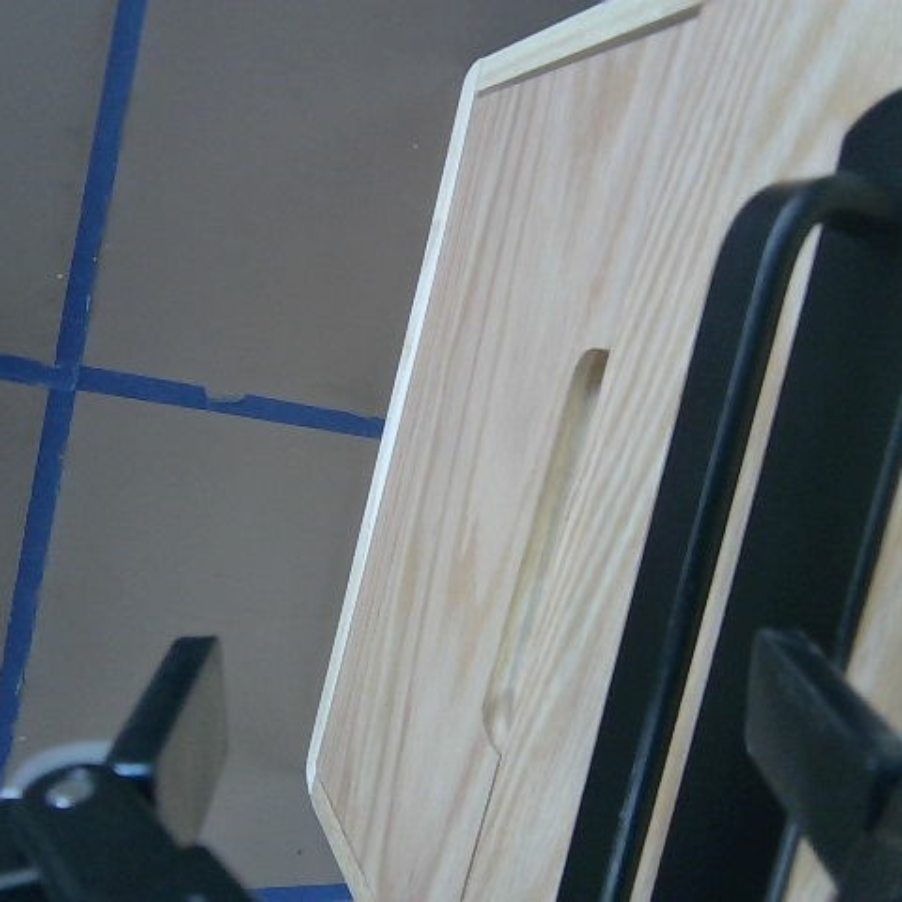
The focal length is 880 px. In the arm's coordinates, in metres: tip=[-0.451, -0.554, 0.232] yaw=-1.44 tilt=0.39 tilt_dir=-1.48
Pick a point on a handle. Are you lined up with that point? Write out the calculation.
Handle: pixel (887, 211)
Where the gripper would land: (253, 435)
Offset right in the image: about 0.065 m
Offset up in the image: about 0.078 m
Image right, in the arm's axes = (cos(yaw), sin(yaw)) = (cos(-1.44), sin(-1.44)) = (0.130, -0.991)
Image up, in the arm's axes = (-sin(yaw), cos(yaw)) = (0.991, 0.130)
Move = offset right * image right + offset up * image up = 0.065 * (0.130, -0.991) + 0.078 * (0.991, 0.130) = (0.086, -0.054) m
Goal = tip + move = (-0.451, -0.554) + (0.086, -0.054) = (-0.365, -0.608) m
Length of the move = sqrt(0.086^2 + (-0.054)^2) = 0.102 m
Lined up (within 0.02 m)? 0.102 >= 0.02, so no
